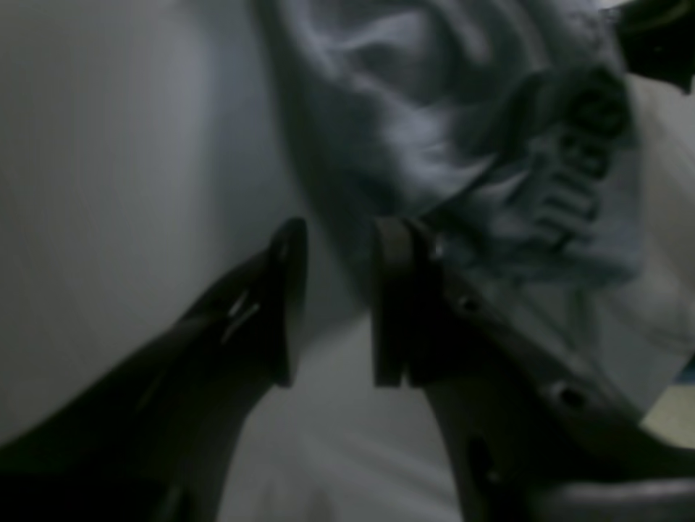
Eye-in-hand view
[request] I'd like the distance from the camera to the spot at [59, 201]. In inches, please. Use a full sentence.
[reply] The distance between the lens and the spot at [59, 201] is 8 inches.
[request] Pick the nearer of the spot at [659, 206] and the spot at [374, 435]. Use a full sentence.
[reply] Between the spot at [374, 435] and the spot at [659, 206], the nearer to the camera turns out to be the spot at [374, 435].
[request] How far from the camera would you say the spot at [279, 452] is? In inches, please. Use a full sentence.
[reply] The spot at [279, 452] appears at a camera distance of 7 inches.
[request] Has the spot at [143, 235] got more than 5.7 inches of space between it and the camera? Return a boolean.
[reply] True
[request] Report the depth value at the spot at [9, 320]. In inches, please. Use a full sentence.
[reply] The distance from the camera to the spot at [9, 320] is 7 inches.
